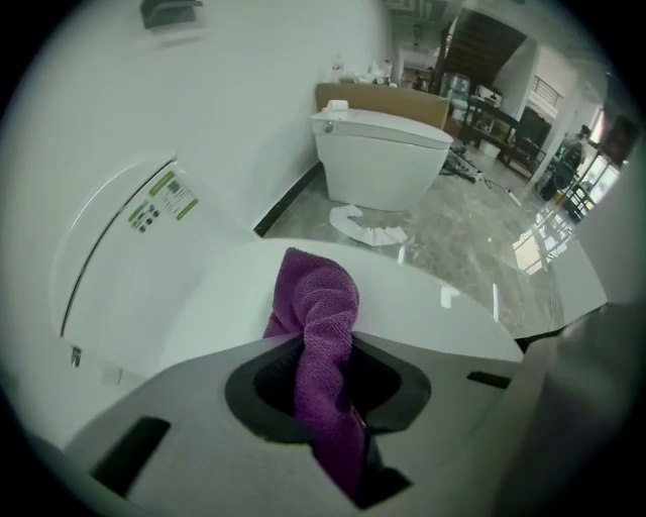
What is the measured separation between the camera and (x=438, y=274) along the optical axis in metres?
0.652

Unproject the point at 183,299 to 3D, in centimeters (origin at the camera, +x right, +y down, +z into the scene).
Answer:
(-26.9, 7.9, 23.1)

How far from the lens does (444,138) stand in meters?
0.478

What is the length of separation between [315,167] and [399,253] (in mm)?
898

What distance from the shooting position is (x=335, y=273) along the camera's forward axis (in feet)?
0.398

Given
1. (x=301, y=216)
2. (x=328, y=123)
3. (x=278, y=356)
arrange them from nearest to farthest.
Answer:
(x=278, y=356) < (x=328, y=123) < (x=301, y=216)

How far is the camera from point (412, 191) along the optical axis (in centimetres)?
73.4

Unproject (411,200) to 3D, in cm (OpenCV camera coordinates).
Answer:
(52.6, -34.6, 80.4)

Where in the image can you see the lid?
(424,304)

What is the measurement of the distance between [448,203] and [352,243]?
2.772ft

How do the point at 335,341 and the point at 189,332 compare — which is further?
the point at 189,332

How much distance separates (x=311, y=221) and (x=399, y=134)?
622 millimetres

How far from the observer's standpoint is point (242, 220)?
70.2cm

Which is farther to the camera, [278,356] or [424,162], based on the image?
[424,162]

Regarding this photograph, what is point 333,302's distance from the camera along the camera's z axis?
0.103 metres

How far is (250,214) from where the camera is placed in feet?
2.402

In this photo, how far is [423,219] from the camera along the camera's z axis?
0.832 metres

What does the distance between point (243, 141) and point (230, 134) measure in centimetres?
7.2
